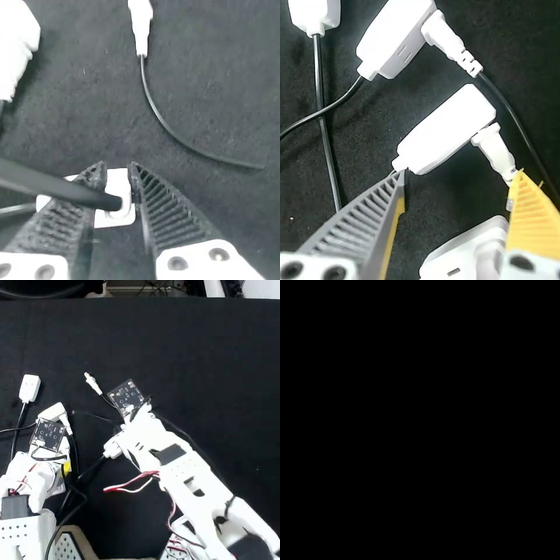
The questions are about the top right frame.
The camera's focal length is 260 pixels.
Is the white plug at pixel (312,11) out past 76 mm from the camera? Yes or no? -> Yes
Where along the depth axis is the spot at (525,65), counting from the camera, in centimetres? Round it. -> 14 cm, roughly.
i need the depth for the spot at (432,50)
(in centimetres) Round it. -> Somewhere near 16 cm.
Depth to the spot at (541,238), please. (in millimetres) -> 86 mm.
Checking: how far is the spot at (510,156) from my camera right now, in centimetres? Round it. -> 13 cm.
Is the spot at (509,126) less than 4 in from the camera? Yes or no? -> No
